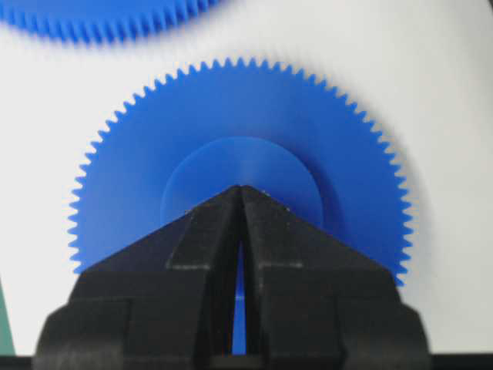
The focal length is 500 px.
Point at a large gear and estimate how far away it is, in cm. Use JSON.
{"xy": [264, 127], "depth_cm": 16.8}
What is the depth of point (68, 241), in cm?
20.1
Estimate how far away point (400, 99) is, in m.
0.198
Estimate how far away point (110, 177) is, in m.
0.171
